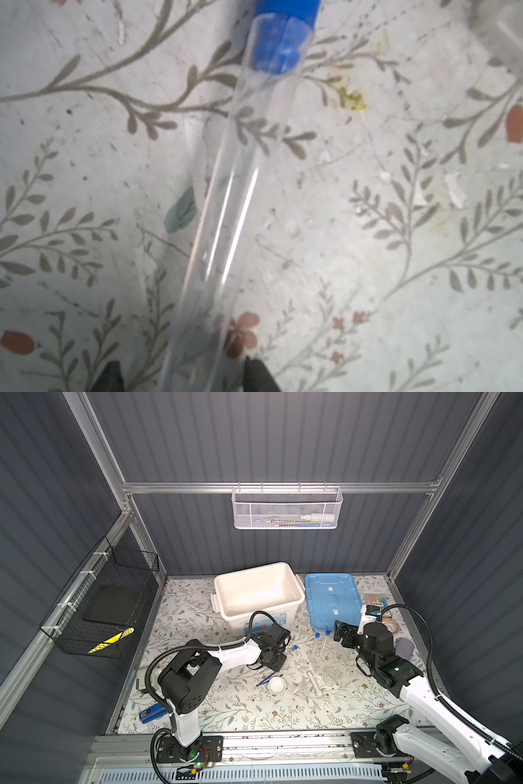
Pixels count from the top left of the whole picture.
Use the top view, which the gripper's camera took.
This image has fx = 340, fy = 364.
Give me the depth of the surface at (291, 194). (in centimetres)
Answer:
The camera is 10.3 centimetres from the surface at (291, 194).
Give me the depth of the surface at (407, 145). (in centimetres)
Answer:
The camera is 11.1 centimetres from the surface at (407, 145).
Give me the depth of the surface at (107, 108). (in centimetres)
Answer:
The camera is 8.4 centimetres from the surface at (107, 108).
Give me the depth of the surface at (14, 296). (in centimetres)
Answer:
The camera is 8.2 centimetres from the surface at (14, 296).
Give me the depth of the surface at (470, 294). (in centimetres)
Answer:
The camera is 12.3 centimetres from the surface at (470, 294).
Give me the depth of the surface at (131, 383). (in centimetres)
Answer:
The camera is 9.4 centimetres from the surface at (131, 383).
